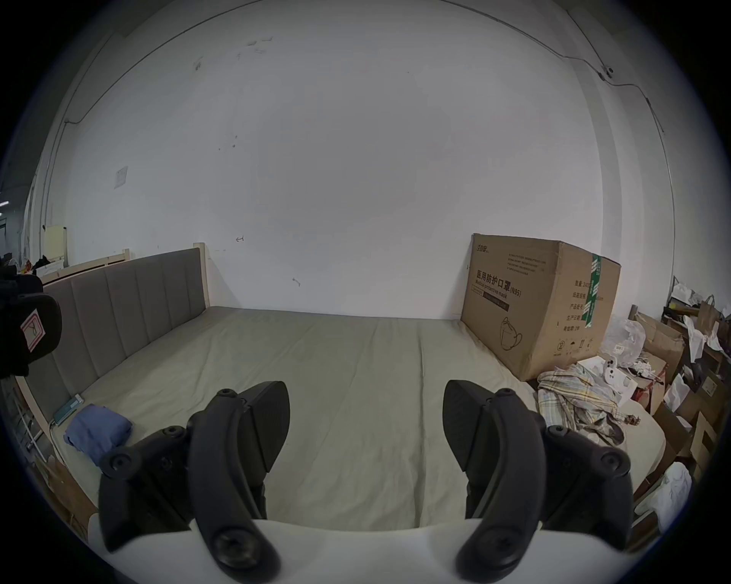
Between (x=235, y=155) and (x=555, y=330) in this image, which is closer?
(x=555, y=330)

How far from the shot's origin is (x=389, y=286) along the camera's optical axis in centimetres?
111.2

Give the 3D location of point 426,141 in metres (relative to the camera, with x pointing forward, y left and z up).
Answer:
(0.910, -0.315, 0.776)

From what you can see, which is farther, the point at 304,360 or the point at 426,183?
the point at 426,183

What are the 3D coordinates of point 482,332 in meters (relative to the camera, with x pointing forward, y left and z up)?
(0.920, -0.554, -0.192)

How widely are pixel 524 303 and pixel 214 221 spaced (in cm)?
153.3

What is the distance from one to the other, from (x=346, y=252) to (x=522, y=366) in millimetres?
918

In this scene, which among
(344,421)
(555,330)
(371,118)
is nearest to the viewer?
(344,421)

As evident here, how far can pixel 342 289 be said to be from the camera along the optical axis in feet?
3.642

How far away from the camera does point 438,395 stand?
0.553m

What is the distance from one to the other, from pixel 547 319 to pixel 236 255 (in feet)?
4.680

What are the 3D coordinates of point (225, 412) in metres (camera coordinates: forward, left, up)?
(0.063, 0.053, -0.046)

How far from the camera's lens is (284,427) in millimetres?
92

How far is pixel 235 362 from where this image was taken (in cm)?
61.5

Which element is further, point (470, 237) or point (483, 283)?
point (470, 237)

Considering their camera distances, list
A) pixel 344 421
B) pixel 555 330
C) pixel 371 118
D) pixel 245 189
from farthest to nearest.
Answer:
pixel 245 189, pixel 371 118, pixel 555 330, pixel 344 421

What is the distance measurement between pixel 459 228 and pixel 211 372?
1.248 m

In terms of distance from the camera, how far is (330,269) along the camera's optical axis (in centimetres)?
108.1

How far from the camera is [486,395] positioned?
7.9 centimetres

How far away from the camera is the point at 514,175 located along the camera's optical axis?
0.925 m

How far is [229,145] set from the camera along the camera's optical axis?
87.4cm

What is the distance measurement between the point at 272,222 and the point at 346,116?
67.7cm

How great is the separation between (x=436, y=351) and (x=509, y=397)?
788mm
